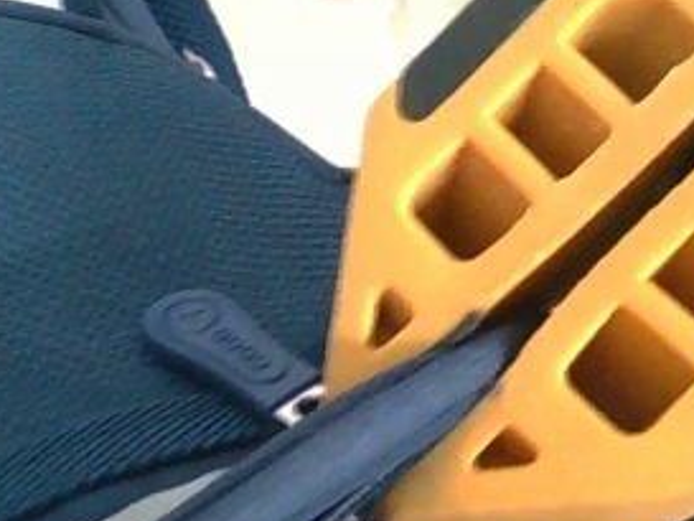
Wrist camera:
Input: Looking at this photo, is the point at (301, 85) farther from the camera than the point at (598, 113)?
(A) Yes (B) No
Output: A
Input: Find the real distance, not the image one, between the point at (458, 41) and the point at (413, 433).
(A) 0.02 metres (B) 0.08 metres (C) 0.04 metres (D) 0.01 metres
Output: C
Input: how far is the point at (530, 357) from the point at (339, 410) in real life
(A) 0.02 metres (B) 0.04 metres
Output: A
